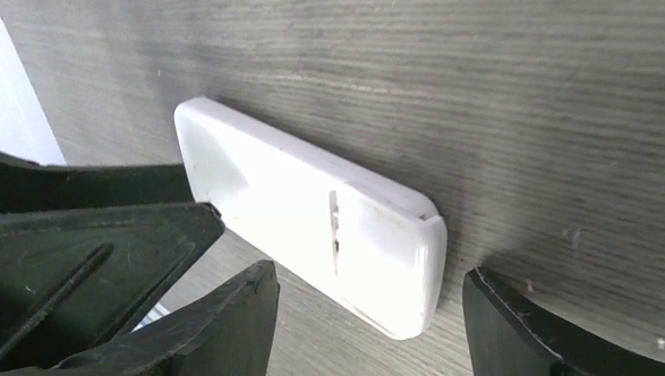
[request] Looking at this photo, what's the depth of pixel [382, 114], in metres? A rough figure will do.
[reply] 0.15 metres
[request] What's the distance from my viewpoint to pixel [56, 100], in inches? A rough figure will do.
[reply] 17 inches
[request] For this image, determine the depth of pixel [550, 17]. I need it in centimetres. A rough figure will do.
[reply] 10 centimetres
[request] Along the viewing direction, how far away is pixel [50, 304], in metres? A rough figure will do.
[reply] 0.16 metres
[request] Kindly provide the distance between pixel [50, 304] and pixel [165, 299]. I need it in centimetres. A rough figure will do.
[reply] 29 centimetres
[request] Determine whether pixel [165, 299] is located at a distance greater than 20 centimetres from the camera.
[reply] yes
